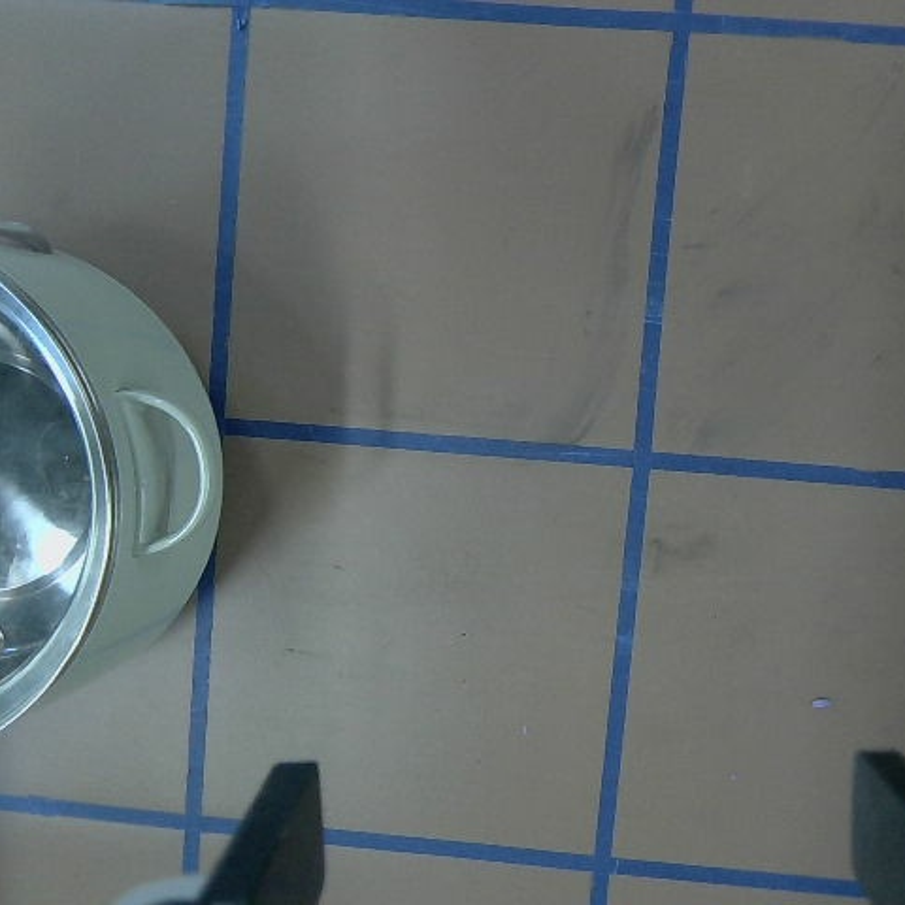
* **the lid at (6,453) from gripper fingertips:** 0.425m.
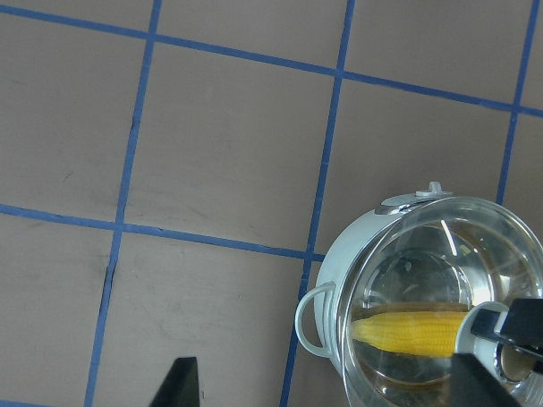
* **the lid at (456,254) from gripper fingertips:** 0.379m.
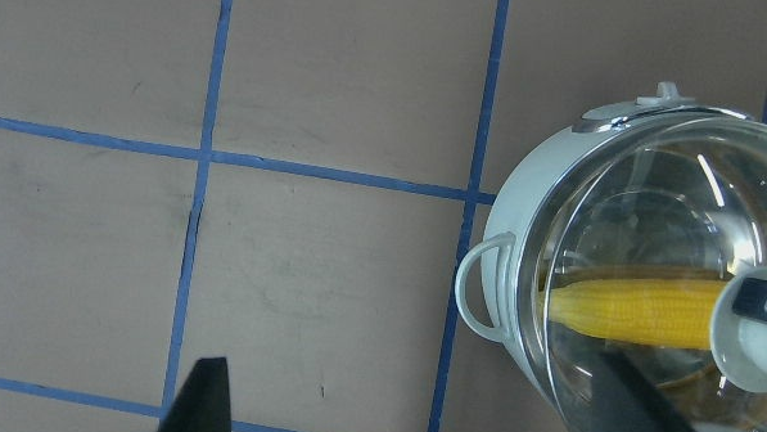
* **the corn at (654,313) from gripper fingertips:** 0.339m.
